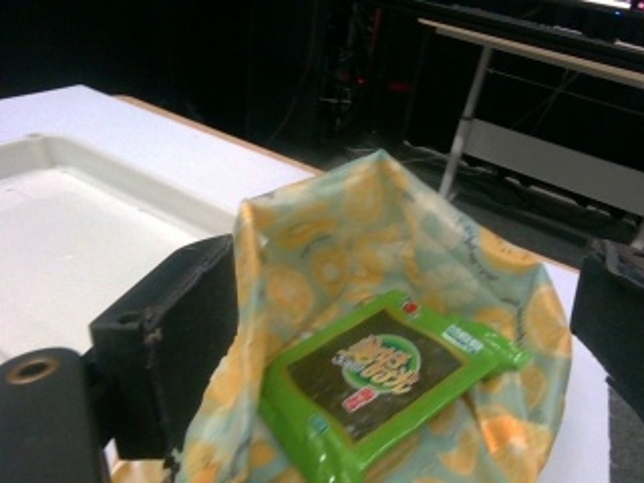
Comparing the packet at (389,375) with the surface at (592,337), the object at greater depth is the packet at (389,375).
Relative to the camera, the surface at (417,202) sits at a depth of 300 millimetres.
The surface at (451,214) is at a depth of 299 millimetres.
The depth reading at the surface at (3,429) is 54 millimetres.
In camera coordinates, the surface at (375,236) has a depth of 338 millimetres.
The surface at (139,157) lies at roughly 556 millimetres from the camera.
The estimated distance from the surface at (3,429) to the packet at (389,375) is 245 millimetres.
